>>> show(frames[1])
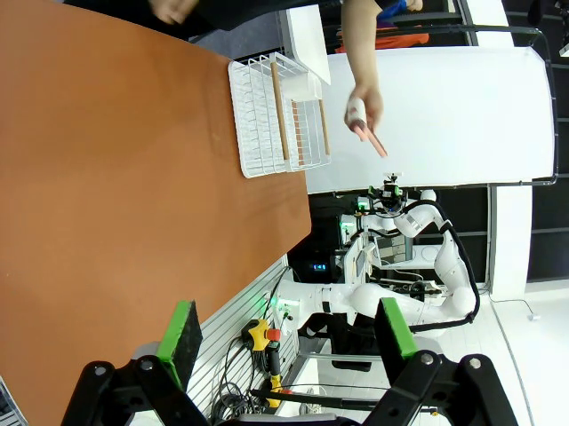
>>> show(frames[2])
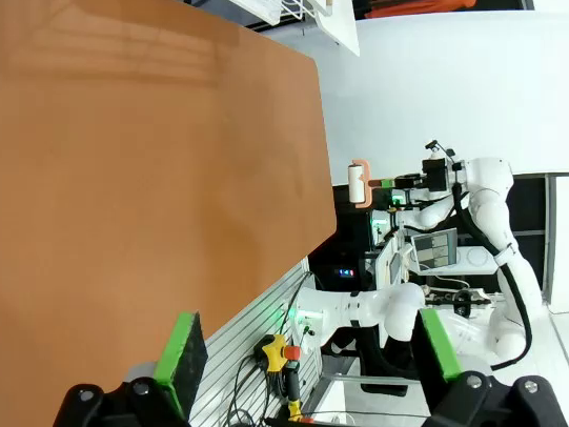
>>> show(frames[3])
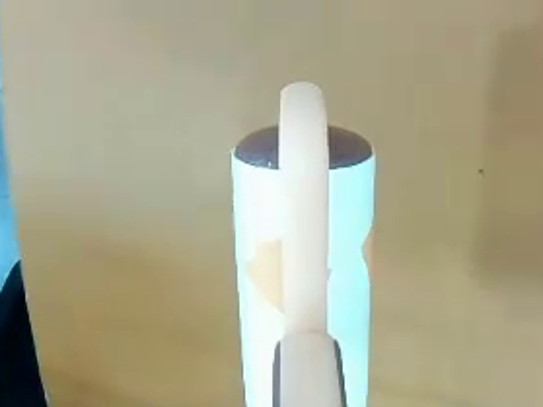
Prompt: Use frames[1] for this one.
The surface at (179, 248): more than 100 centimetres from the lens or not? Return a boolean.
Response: false

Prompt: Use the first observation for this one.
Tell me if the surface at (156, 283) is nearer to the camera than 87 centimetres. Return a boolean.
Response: true

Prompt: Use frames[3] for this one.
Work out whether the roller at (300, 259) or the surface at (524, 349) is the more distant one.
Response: the surface at (524, 349)

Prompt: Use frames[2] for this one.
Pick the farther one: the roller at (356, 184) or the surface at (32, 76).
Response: the roller at (356, 184)

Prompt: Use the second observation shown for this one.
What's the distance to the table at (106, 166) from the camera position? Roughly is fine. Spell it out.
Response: forty-five centimetres

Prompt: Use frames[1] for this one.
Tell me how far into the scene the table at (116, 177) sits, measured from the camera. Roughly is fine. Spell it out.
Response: forty-four centimetres

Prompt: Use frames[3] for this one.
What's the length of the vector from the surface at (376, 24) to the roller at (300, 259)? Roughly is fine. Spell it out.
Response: fourteen centimetres

